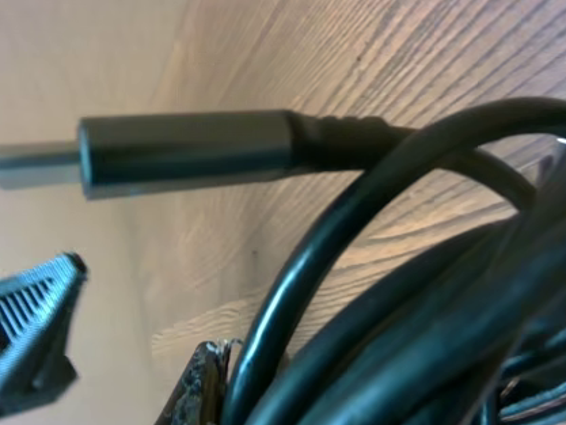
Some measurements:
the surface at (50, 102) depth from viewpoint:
27 inches.
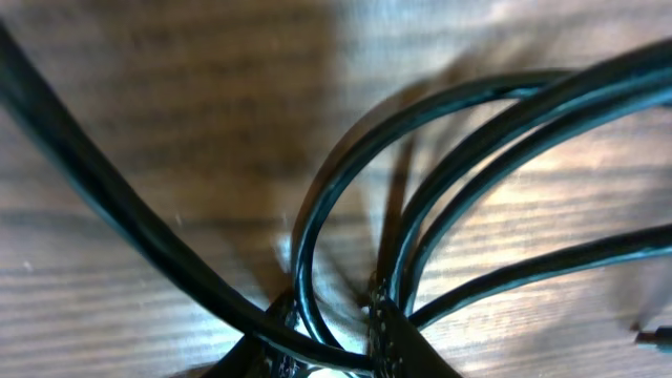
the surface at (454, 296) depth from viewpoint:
4 inches.
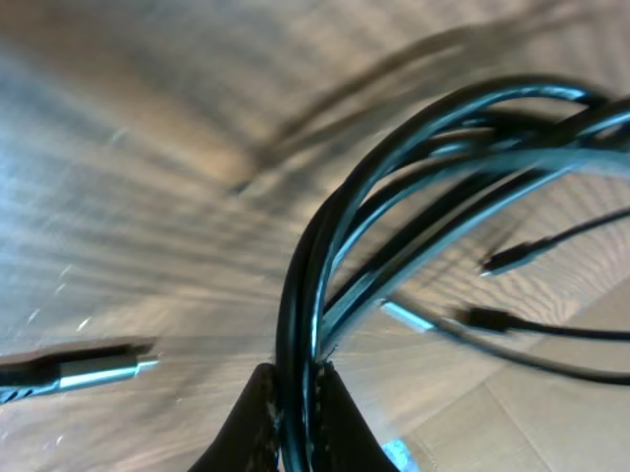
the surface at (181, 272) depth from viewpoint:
4 inches.
